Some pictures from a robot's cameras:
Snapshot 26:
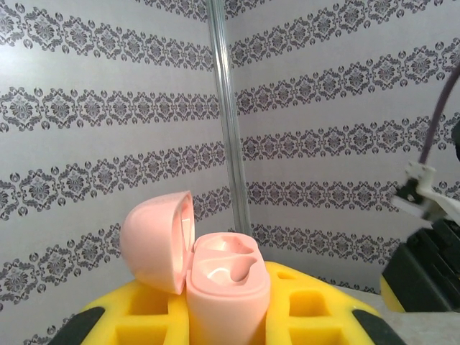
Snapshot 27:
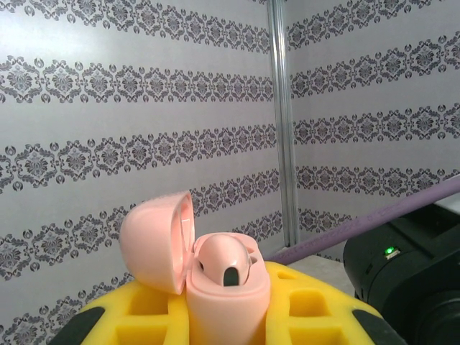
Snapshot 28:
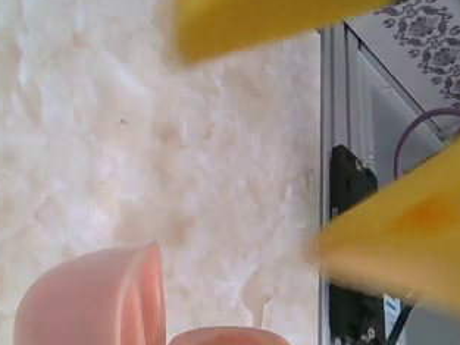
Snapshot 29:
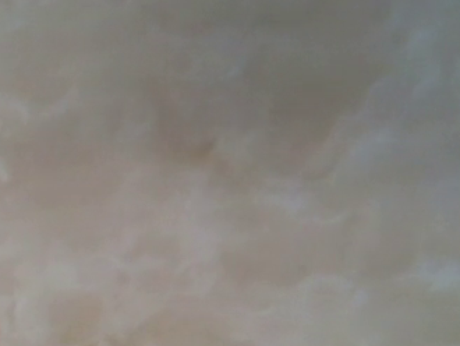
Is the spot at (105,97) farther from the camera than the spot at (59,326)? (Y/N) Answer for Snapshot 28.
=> Y
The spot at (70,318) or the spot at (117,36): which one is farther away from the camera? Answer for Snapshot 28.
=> spot at (117,36)
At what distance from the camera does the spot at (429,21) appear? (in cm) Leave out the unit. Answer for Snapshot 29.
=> 21.6
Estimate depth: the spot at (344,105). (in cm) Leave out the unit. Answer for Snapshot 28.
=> 63.4
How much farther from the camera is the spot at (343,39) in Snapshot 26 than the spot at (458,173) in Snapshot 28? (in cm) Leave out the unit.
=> 55.5
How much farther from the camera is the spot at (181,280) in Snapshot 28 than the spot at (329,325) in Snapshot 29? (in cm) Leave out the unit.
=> 15.3
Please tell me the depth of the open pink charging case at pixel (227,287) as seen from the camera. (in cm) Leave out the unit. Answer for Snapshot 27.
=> 6.3
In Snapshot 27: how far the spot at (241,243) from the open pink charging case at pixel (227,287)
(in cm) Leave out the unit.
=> 1.2
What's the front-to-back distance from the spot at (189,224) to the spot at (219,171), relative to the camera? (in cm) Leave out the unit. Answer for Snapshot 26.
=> 74.4
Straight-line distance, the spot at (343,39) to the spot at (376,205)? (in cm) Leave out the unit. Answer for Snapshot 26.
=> 38.3
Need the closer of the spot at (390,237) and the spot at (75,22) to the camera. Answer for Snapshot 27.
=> spot at (390,237)
